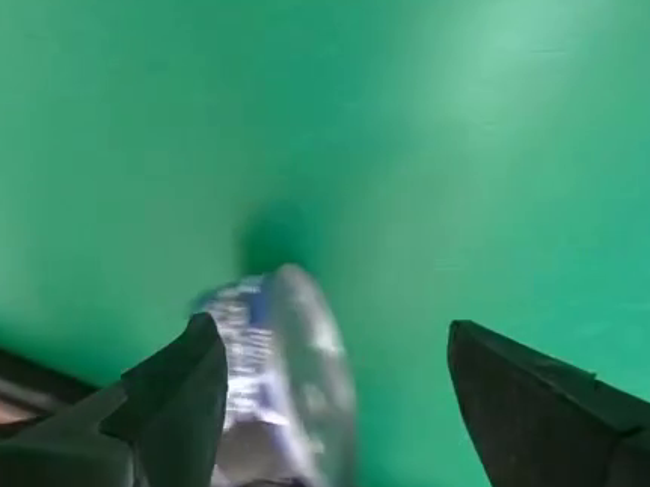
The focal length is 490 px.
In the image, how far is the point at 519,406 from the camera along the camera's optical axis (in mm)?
81

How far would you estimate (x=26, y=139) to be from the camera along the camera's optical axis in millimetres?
192

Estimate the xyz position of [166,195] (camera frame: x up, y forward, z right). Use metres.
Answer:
(0.020, 0.197, -0.065)

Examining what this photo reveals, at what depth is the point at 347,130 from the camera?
0.623ft

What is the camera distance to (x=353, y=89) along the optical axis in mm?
185

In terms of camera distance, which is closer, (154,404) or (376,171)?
(154,404)

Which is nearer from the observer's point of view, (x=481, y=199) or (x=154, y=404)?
(x=154, y=404)

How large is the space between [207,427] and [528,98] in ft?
0.53

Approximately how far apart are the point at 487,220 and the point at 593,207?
0.04 meters

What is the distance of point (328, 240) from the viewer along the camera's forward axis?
20.6 centimetres

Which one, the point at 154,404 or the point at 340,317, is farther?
the point at 340,317

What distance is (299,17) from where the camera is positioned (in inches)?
6.93

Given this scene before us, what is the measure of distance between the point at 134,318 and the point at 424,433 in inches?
5.82

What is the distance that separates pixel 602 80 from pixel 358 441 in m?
0.19

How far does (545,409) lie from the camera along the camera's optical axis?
74mm

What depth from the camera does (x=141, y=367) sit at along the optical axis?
0.08 m

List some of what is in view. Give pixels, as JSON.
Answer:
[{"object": "blurred can", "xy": [282, 382]}]

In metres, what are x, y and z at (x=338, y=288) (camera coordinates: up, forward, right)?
(-0.020, 0.213, 0.006)
